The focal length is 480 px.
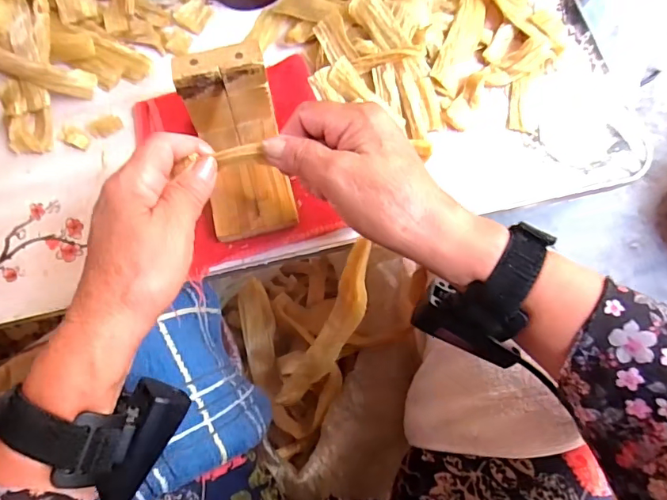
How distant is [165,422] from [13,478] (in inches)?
3.30

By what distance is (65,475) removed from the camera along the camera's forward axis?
0.766 ft

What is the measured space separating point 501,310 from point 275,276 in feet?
1.398

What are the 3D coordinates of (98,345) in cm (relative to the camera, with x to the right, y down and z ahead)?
(-11.6, 4.7, 23.8)

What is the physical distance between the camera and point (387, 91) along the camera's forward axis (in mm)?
390

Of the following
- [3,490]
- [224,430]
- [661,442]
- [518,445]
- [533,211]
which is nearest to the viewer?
[3,490]

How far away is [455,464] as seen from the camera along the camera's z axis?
381mm

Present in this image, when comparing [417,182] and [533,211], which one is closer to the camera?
[417,182]

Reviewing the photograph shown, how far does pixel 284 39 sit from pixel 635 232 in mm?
788

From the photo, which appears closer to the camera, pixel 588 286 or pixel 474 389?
pixel 588 286

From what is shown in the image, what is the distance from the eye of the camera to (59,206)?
382 mm

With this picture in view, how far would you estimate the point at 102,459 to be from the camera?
24.5cm

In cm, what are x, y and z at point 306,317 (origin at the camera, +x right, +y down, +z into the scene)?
(-3.3, 8.2, 58.8)

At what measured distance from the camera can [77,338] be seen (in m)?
0.238

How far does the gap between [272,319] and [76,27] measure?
1.143ft

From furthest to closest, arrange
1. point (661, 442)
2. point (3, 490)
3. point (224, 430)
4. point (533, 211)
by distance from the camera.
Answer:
point (533, 211) > point (224, 430) > point (661, 442) > point (3, 490)

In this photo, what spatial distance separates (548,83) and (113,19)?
0.382 meters

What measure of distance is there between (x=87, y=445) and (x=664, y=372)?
28.5 cm

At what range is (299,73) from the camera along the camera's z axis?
1.304ft

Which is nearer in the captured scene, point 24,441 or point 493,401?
point 24,441

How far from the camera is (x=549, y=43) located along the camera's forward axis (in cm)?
39.9

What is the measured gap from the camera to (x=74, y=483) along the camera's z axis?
23.6 cm

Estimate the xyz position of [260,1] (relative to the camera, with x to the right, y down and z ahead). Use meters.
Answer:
(-0.067, -0.228, 0.443)
